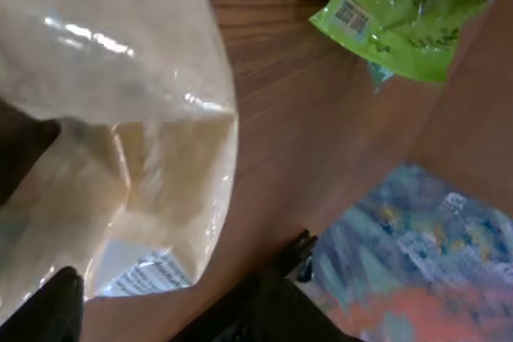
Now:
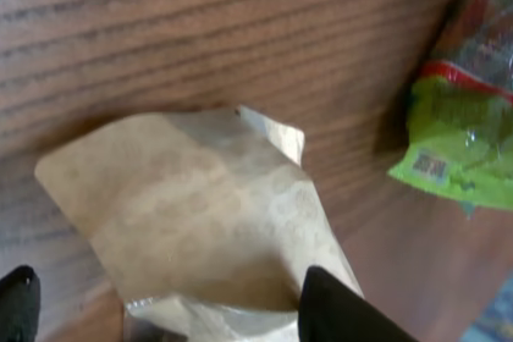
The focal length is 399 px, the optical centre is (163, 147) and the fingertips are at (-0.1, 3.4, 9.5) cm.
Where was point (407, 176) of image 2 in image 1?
[327, 25]
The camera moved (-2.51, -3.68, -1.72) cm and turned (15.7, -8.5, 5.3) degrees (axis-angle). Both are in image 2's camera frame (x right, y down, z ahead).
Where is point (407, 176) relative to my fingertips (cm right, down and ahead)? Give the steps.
In image 1: (327, 25)
Lens distortion: small
Without the rotation = (327, 25) rotated by (-15.7, 8.5, -5.3) degrees = (383, 116)
Shift in y = 116 - 176 = -60 px
Pixels from centre = 116 - 147 = -31 px
Depth = (focal length · move down - pixels from centre · move ahead) / shift = (399 · (-3.68) - (-31) · (-1.72)) / (-60) = (-1468.32 - 53.32) / (-60) = -1521.64 / (-60) = 25.4 cm
Right of the camera ≈ 15.8 cm
Down from the camera ≈ 1.9 cm
Offset = (right, down, depth) - fingertips = (15.8, 1.9, 25.4) - (-0.1, 3.4, 9.5) = (15.9, -1.5, 15.9) cm
If I closed now, would that point be between the fingertips? no
